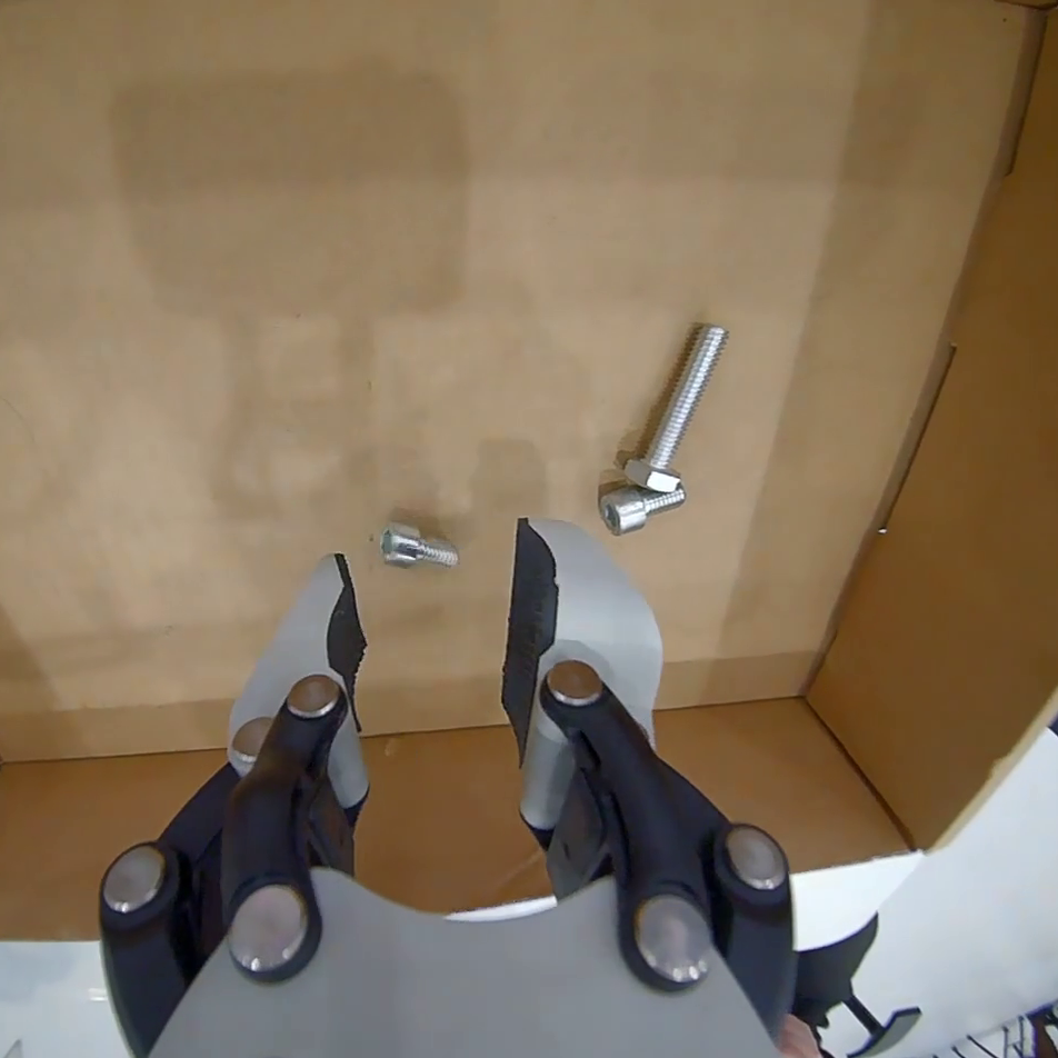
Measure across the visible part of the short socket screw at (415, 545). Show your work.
Actual span ≈ 2.1 cm
Edge pixels: (380, 542), (457, 549)
Apparent span = √((457 − 380)² + (549 − 542)²) = 77 px
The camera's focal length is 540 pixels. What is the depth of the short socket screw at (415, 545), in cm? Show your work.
Distance = focal length × actual span ÷ apparent span = 540 × 2.1 ÷ 77 = 14.7 cm
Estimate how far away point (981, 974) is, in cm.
252.2
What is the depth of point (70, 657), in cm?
16.5
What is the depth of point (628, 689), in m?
0.094
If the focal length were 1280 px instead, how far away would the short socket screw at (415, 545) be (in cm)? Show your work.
Distance = focal length × actual span ÷ apparent span = 1280 × 2.1 ÷ 77 = 34.9 cm
